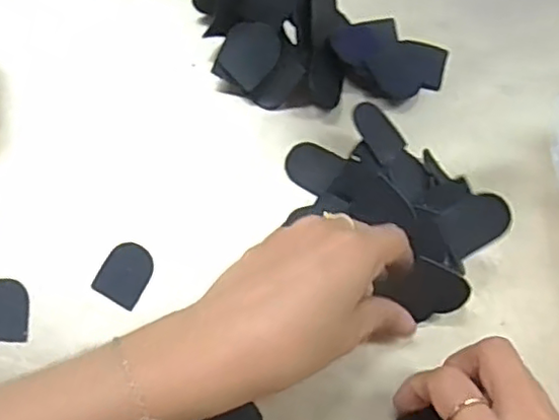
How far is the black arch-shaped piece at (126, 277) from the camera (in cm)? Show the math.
Edge pixels: (142, 246), (109, 300)
True size: about 3.5 cm
Size in the image = sqrt((142 - 109)^2 + (300 - 246)^2) = 63 px
Focal length: about 640 px
Depth = focal length * true size / size in the image = 640 * 3.5 / 63 = 35.6 cm
